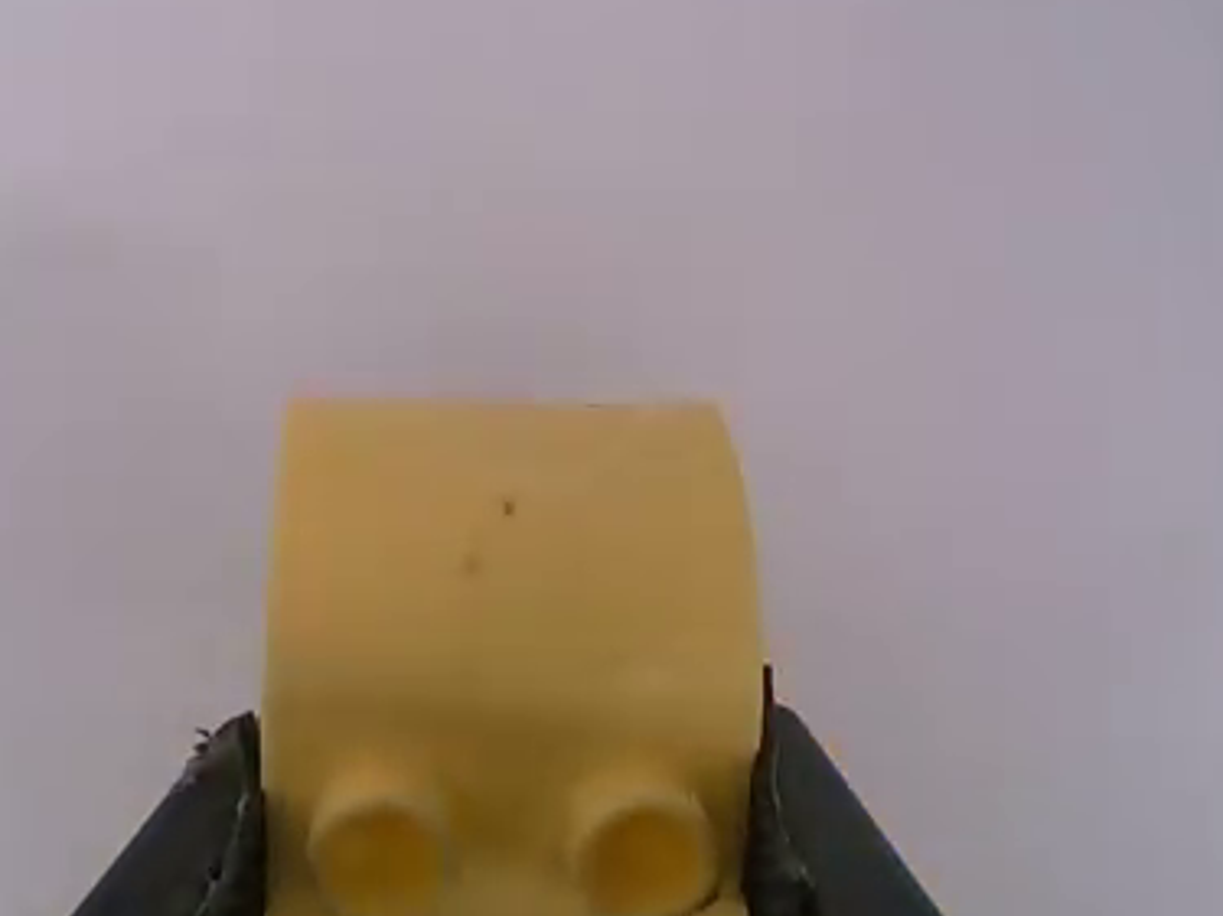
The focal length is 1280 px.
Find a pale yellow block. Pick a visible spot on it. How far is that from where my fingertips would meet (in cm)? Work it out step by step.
Where the fingertips would meet: at (464, 794), depth ≈ 9.5 cm
Pale yellow block: at (513, 676), depth ≈ 8.0 cm
Ahead = object depth - fingertip depth = 8.0 - 9.5 = -1.5 cm
Right of the fingertips ≈ 0.3 cm
Down from the fingertips ≈ -1.3 cm
Total distance = √(ahead² + right² + down²) = √((-1.5)² + 0.3² + (-1.3)²) = 2.0 cm
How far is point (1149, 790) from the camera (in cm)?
16.7
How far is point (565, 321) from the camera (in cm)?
17.4
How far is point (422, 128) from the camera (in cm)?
17.7
